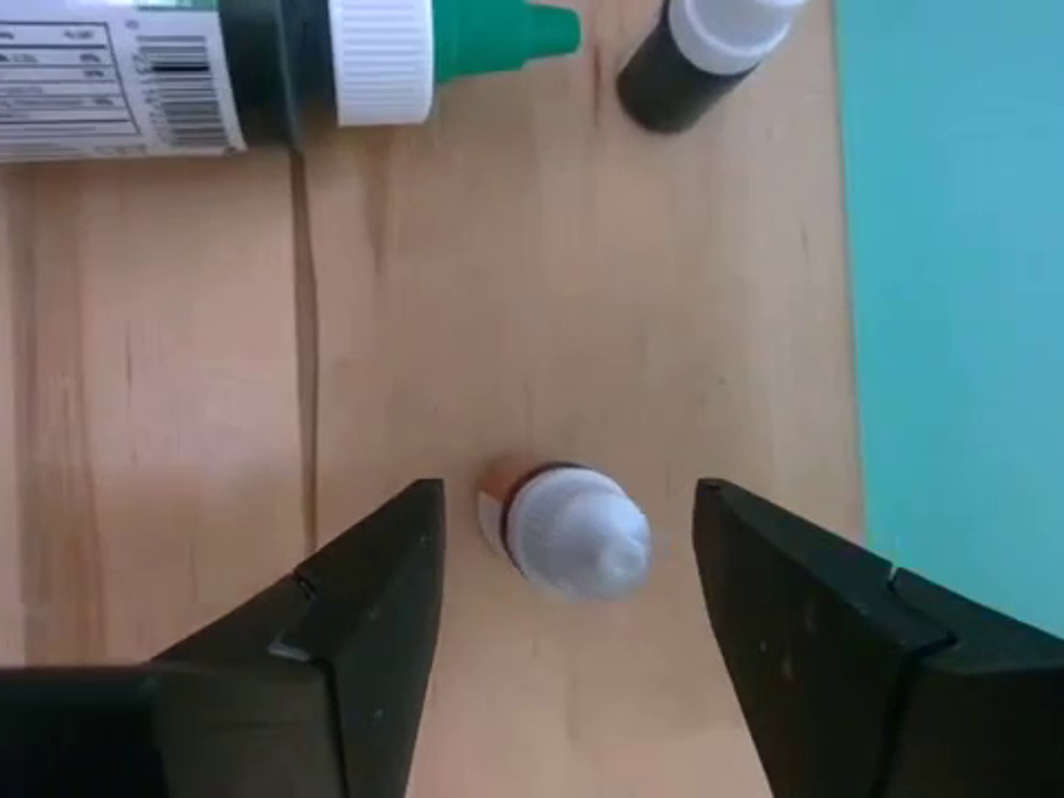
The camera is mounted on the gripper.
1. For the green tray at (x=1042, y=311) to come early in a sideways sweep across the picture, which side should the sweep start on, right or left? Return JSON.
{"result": "right"}
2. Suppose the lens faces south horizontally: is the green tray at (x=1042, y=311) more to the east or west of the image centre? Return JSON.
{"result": "west"}
